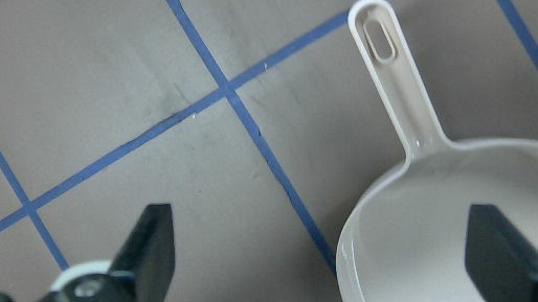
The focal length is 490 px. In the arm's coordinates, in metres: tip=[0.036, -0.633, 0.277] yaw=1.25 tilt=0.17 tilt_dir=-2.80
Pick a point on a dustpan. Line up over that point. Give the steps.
Dustpan: at (407, 288)
Going straight down, the gripper lands at: (338, 126)
Error right in the picture: about 0.059 m
Error up in the picture: about -0.144 m
Picture right, in the arm's axes = (cos(yaw), sin(yaw)) = (cos(1.25), sin(1.25)) = (0.315, 0.949)
Picture up, in the arm's axes = (-sin(yaw), cos(yaw)) = (-0.949, 0.315)
Move = error right * picture right + error up * picture up = 0.059 * (0.315, 0.949) + (-0.144) * (-0.949, 0.315) = (0.155, 0.011) m
Goal = tip + move = (0.036, -0.633) + (0.155, 0.011) = (0.191, -0.622) m
Length of the move = sqrt(0.155^2 + 0.011^2) = 0.155 m
Already lined up (within 0.02 m)? 0.155 >= 0.02, so no
